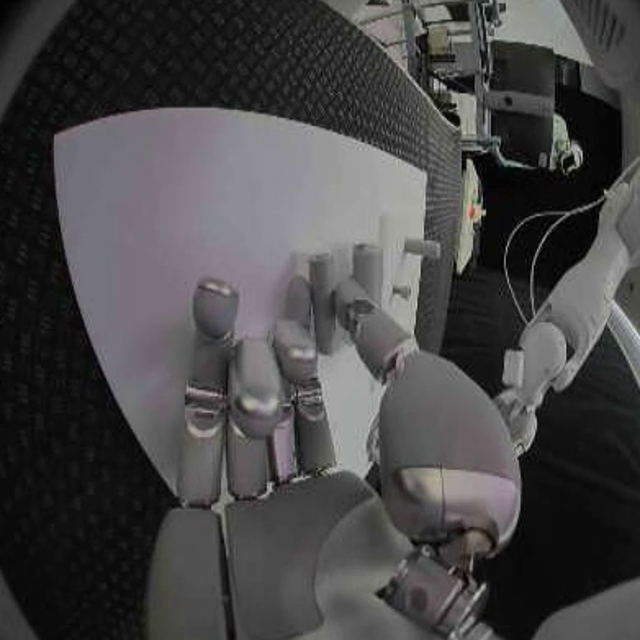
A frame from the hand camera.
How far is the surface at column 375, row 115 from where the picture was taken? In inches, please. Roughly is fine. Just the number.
7
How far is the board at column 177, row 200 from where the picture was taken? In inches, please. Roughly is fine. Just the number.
3
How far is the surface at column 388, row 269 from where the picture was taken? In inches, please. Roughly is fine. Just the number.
9
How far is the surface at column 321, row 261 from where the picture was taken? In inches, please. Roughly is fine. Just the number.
5
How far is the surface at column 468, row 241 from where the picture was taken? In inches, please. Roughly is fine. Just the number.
54
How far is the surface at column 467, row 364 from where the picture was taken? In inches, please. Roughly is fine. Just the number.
43
